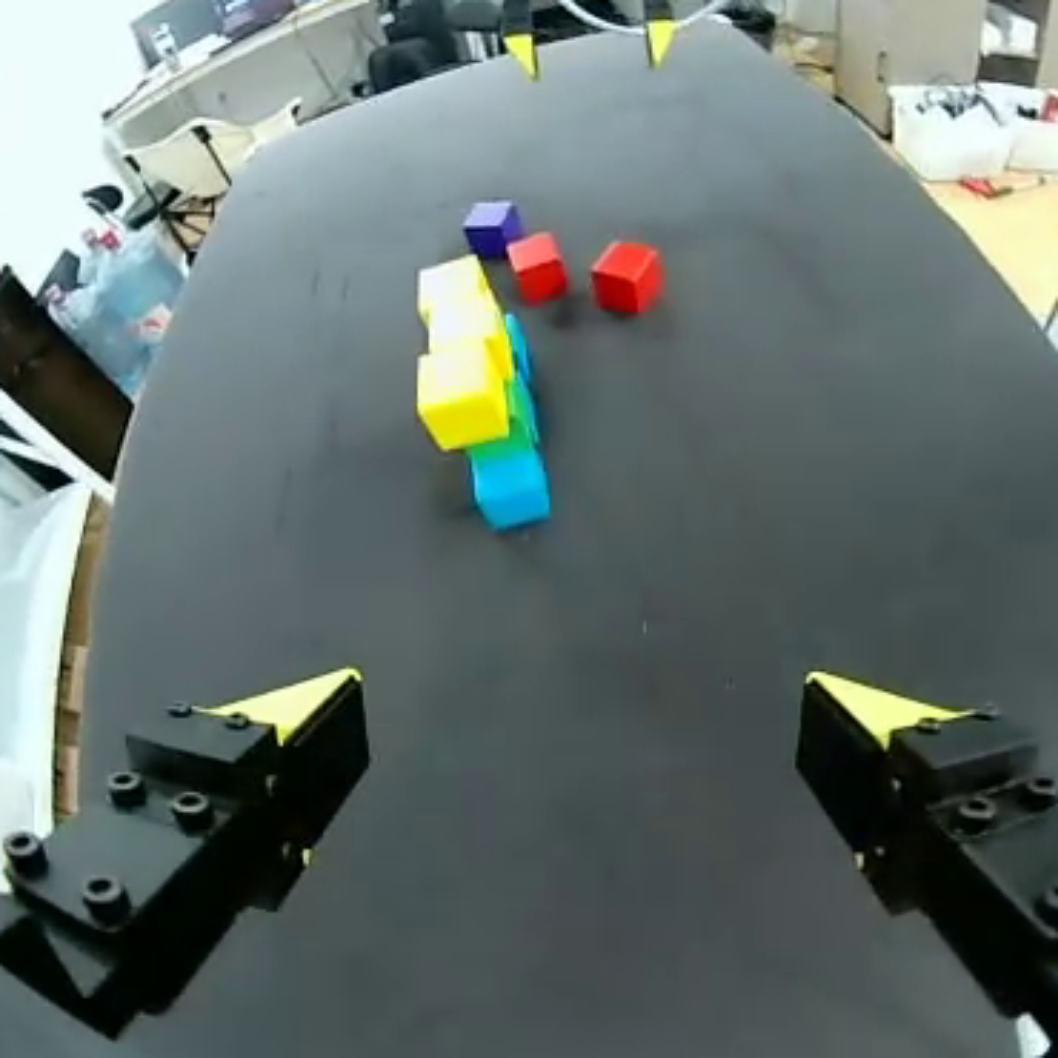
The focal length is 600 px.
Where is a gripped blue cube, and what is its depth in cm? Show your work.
Position in the image: (510, 484)
Opposite edges: (477, 491), (544, 476)
Span in pixels = sqrt((544 - 477)^2 + (491 - 476)^2) = 69 px
Actual span ≈ 3.2 cm
Distance = focal length * actual span / span in pixels = 600 * 3.2 / 69 = 27.8 cm
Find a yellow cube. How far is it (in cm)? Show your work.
Position in the image: (458, 390)
Opposite edges: (451, 346), (470, 444)
Span in pixels = sqrt((470 - 451)^2 + (444 - 346)^2) = 100 px
Actual span ≈ 4.2 cm
Distance = focal length * actual span / span in pixels = 600 * 4.2 / 100 = 25.2 cm
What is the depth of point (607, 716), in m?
0.25
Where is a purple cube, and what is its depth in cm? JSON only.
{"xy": [490, 227], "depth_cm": 39.7}
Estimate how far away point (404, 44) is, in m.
1.87
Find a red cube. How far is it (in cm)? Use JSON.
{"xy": [624, 278], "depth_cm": 34.5}
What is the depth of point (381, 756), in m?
0.25
